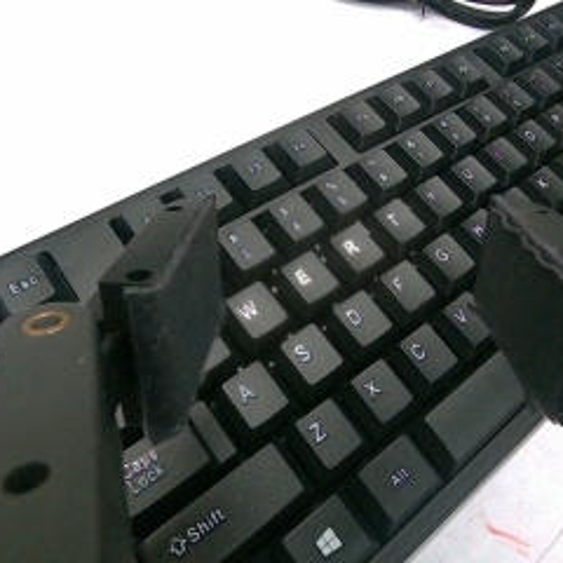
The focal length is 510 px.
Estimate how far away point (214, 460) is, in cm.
12.4
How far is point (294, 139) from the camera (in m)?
0.174
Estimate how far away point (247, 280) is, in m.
0.149
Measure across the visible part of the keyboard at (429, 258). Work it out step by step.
Real span: about 13.4 cm
Opposite edges: (354, 95), (516, 447)
Span in pixels = sqrt((516 - 354)^2 + (447 - 95)^2) = 387 px
